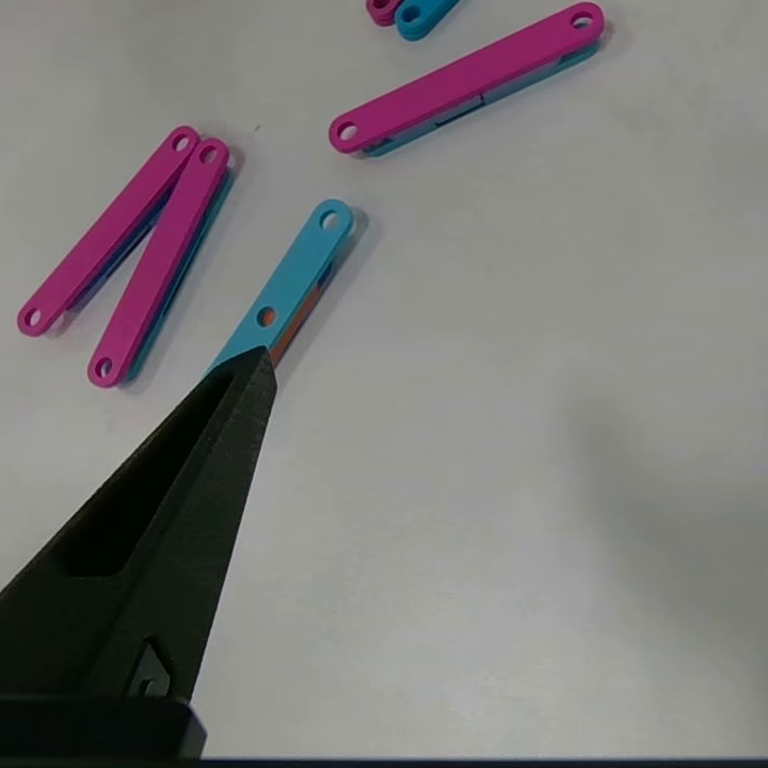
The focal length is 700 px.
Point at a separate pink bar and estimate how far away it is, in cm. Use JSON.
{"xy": [80, 268], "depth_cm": 33.6}
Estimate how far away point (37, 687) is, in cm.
6.5
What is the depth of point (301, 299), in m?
0.295
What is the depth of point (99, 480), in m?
0.313
